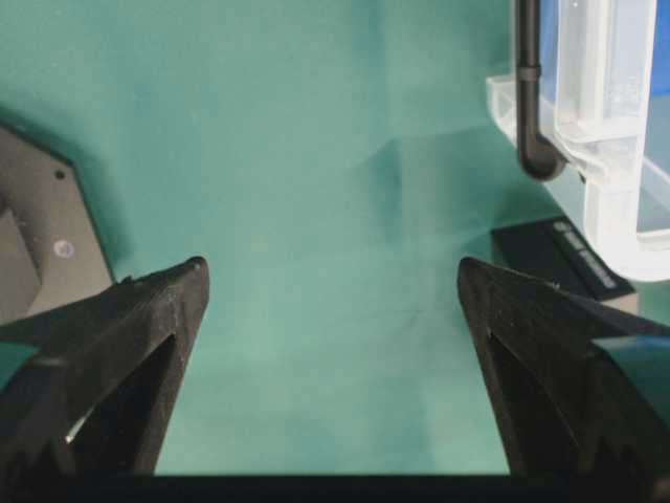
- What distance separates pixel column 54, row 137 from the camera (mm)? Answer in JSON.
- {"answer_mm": 376}
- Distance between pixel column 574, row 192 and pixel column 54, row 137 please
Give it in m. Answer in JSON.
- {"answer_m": 0.277}
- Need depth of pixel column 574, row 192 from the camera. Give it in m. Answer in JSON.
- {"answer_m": 0.285}
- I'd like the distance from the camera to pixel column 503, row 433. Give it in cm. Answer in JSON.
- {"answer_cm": 13.1}
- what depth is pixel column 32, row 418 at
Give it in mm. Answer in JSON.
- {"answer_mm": 90}
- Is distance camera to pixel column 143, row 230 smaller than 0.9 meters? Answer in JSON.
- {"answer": true}
